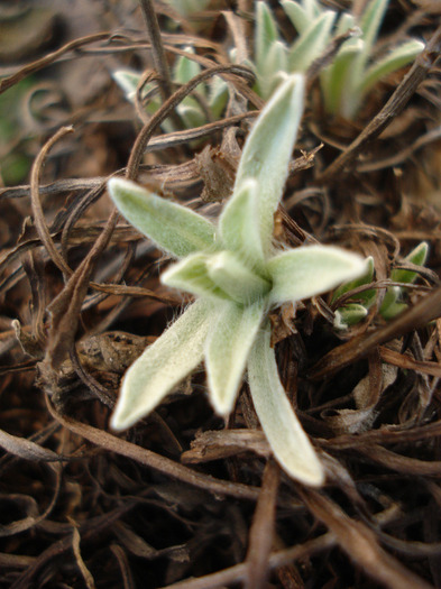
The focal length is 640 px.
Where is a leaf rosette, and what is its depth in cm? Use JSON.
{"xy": [233, 290], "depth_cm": 7.6}
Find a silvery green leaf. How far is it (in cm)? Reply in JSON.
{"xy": [273, 153], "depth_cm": 7.6}
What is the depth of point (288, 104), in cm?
7.2
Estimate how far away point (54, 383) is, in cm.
9.2
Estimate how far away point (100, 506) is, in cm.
10.2
